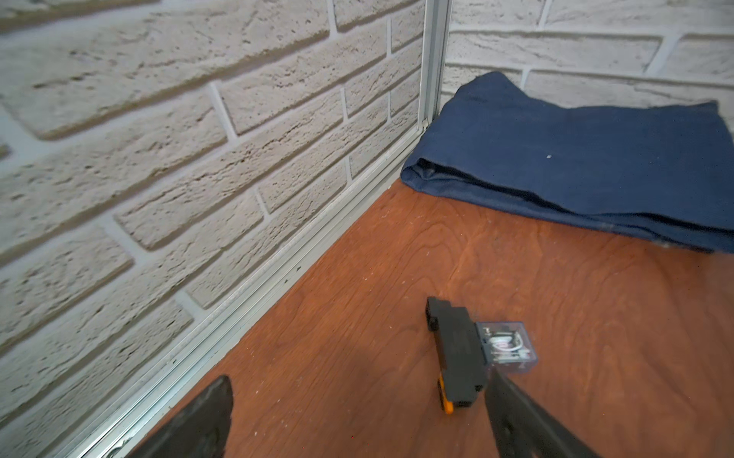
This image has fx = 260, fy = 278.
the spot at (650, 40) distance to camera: 0.33 meters
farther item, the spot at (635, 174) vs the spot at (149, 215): the spot at (635, 174)
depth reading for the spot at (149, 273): 0.22 meters
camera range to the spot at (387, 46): 0.38 meters
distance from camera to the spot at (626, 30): 0.34 meters
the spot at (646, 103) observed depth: 0.36 meters
